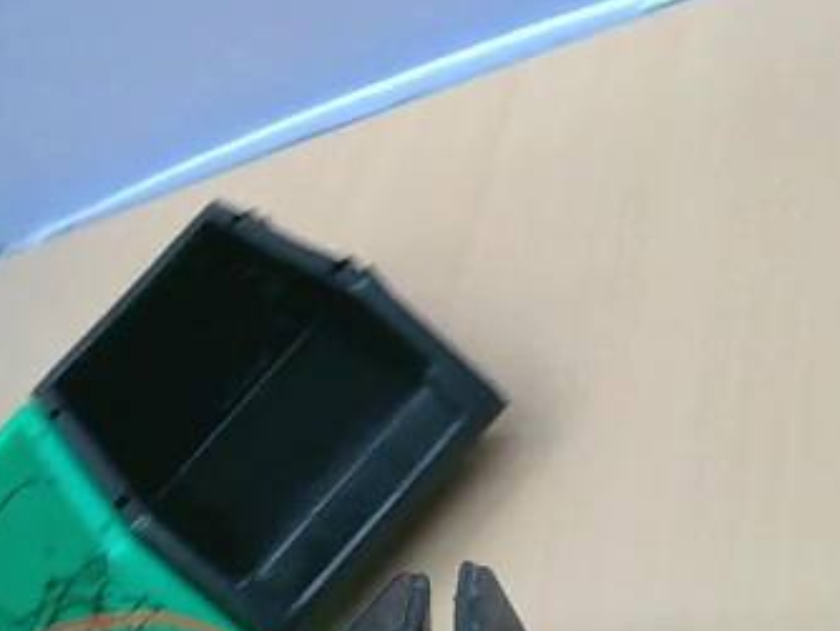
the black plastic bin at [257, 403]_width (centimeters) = 11.7
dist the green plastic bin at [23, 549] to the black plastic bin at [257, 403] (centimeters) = 12.2
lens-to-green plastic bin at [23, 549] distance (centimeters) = 43.8
